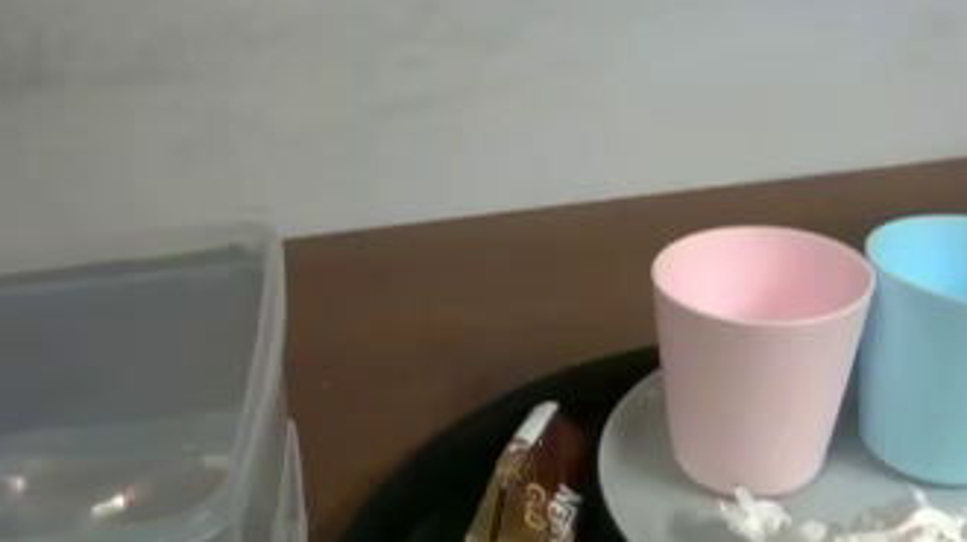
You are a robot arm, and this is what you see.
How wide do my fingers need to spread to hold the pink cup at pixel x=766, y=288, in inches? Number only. 2.5
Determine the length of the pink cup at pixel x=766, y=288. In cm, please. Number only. 10.0
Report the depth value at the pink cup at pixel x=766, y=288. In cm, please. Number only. 35.9
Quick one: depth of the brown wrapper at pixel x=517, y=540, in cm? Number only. 32.7
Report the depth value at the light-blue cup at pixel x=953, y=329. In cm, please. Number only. 31.3
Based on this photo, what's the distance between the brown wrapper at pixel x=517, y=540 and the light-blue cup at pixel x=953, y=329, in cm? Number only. 16.2
